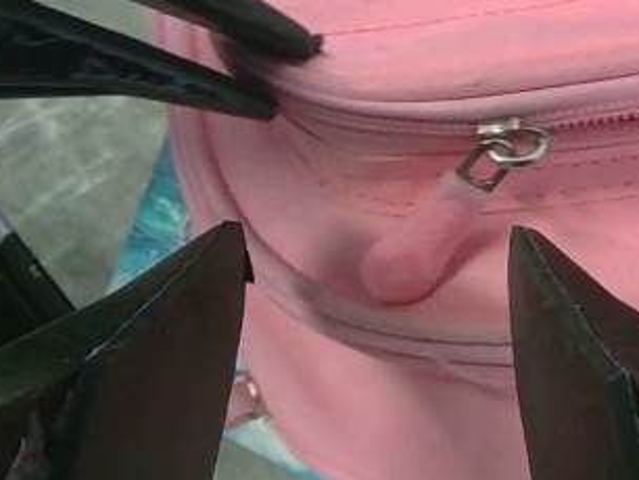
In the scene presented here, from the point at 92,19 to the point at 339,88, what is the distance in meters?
0.310

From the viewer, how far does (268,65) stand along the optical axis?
0.153m

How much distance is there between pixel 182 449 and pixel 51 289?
314mm

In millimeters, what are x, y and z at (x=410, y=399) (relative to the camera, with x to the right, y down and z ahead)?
(19, 33, 174)

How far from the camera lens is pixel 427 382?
0.559 ft

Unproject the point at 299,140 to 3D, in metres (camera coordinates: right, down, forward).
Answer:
(-0.004, -0.020, 0.167)

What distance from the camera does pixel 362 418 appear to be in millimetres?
182

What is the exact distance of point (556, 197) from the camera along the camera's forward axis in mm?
155

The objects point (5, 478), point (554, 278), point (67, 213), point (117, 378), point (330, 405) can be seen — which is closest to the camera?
point (5, 478)

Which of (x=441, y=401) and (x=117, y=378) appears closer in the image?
(x=117, y=378)

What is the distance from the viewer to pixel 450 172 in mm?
147

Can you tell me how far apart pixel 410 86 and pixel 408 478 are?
0.085 meters

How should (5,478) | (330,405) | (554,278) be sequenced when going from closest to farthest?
(5,478), (554,278), (330,405)

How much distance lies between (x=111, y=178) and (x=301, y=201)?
25.5cm

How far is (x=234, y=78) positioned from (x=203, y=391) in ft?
0.183

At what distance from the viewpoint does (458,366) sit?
160 mm

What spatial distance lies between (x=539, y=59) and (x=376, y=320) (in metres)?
0.059

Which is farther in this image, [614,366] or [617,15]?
[617,15]

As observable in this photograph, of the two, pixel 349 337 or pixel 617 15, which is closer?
pixel 617 15

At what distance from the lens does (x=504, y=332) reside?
0.152m

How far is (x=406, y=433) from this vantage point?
0.579 feet

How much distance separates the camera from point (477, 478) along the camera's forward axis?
0.170 metres

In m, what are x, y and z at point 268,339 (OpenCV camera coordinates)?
(-0.011, 0.022, 0.193)
